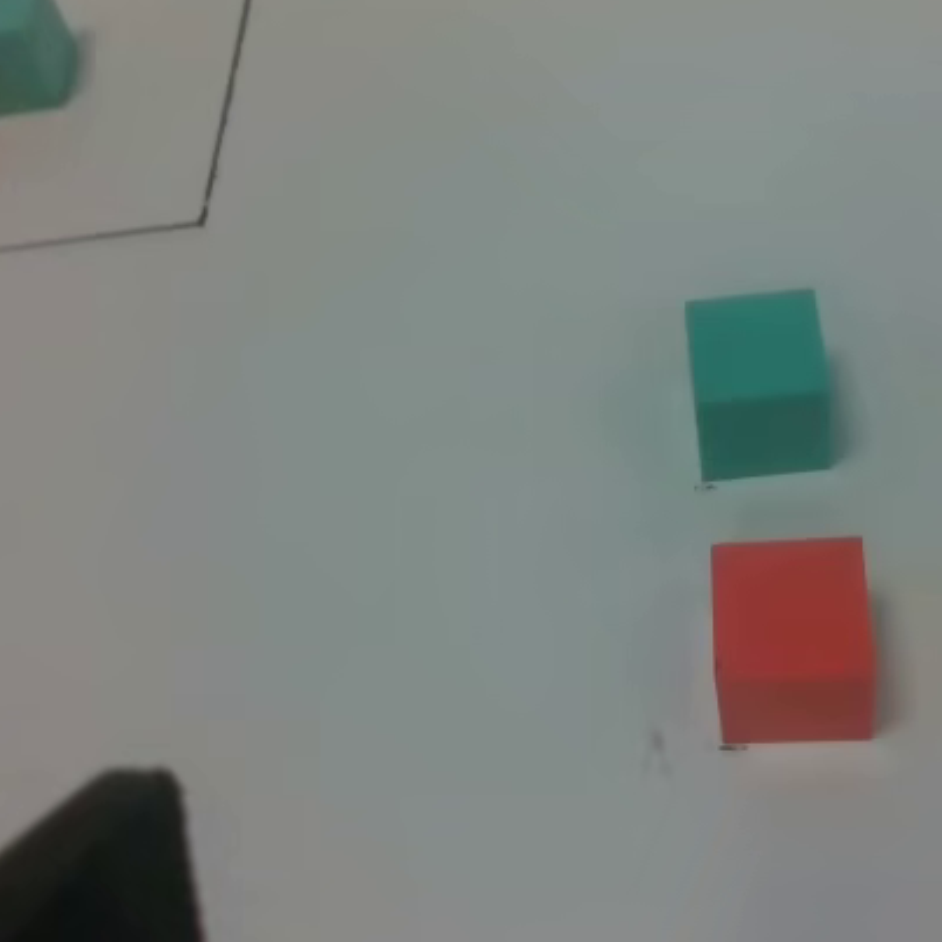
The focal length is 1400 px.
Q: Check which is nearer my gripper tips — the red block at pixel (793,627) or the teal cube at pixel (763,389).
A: The red block.
